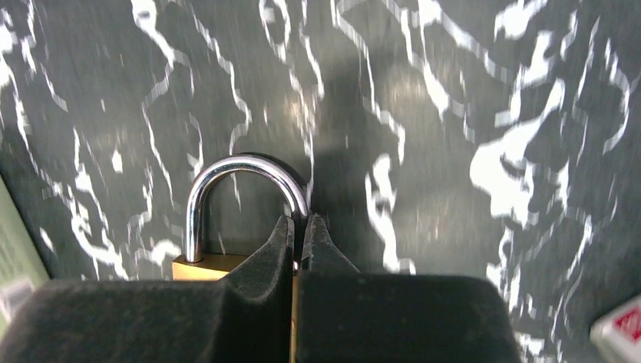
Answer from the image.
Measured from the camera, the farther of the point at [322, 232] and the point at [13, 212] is the point at [13, 212].
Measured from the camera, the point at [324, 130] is 14.4 cm away.
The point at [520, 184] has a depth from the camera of 14.2 cm.
